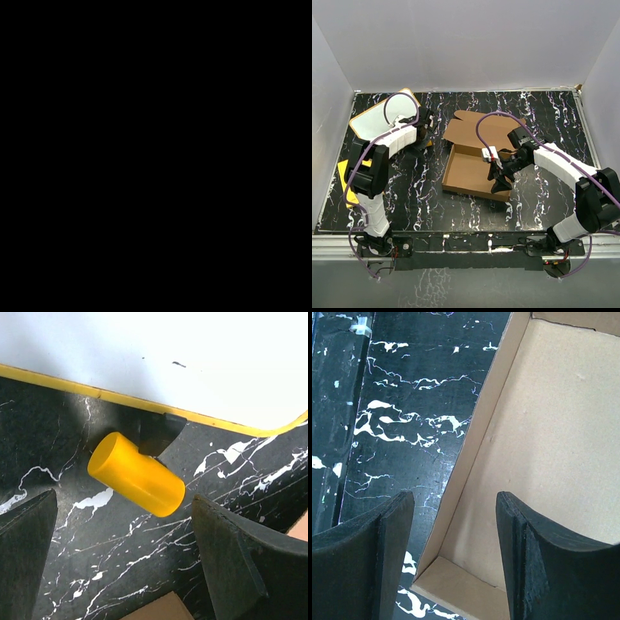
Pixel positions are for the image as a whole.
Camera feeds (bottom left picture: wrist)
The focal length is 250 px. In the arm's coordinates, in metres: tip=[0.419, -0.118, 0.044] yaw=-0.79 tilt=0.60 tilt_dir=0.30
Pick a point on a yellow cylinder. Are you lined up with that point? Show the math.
Yellow cylinder: pixel (136, 473)
Going straight down, the gripper lands at: (121, 497)
Offset right in the image ~ 0.008 m
Offset up in the image ~ 0.017 m
Image right, in the arm's axes = (cos(yaw), sin(yaw)) = (cos(-0.79), sin(-0.79)) = (0.704, -0.710)
Image up, in the arm's axes = (-sin(yaw), cos(yaw)) = (0.710, 0.704)
Move = offset right * image right + offset up * image up = 0.008 * (0.704, -0.710) + 0.017 * (0.710, 0.704) = (0.018, 0.006) m
Goal = tip + move = (0.419, -0.118) + (0.018, 0.006) = (0.437, -0.112) m
Length of the move = sqrt(0.018**2 + 0.006**2) = 0.019 m
Lined up (within 0.02 m)? 0.019 < 0.02, so yes
